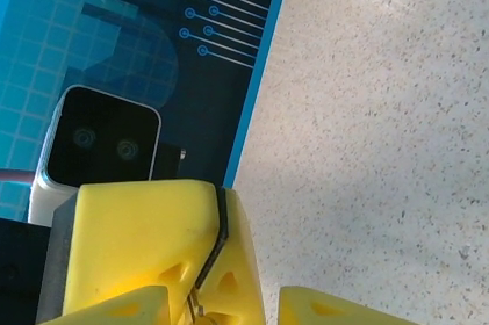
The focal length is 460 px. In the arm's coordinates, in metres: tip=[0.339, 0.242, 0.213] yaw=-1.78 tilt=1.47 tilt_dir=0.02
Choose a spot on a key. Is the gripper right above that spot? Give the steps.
Key: pixel (202, 315)
Spot straight below the gripper: (223, 308)
Gap right in the image: about -0.010 m
Gap up in the image: about 0.003 m
Image right, in the arm's axes = (cos(yaw), sin(yaw)) = (cos(-1.78), sin(-1.78)) = (-0.208, -0.978)
Image up, in the arm's axes = (-sin(yaw), cos(yaw)) = (0.978, -0.208)
Move = gap right * image right + gap up * image up = -0.010 * (-0.208, -0.978) + 0.003 * (0.978, -0.208) = (0.005, 0.009) m
New position = tip + move = (0.339, 0.242) + (0.005, 0.009) = (0.344, 0.251) m
Distance to move = sqrt(0.005^2 + 0.009^2) = 0.010 m
Lined up (within 0.02 m)? 0.010 < 0.02, so yes
